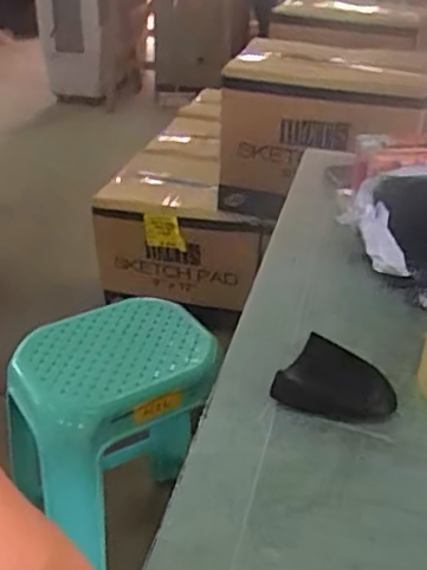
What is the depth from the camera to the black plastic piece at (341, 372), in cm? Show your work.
Edge pixels: (290, 364), (389, 417)
Physical span across the line of sight ≈ 10.8 cm
Span in pixels = √((389 - 290)² + (417 - 364)²) = 112 px
Focal length ≈ 670 px
Distance from the camera = focal length × physical span / span in pixels = 670 × 10.8 / 112 = 64.6 cm
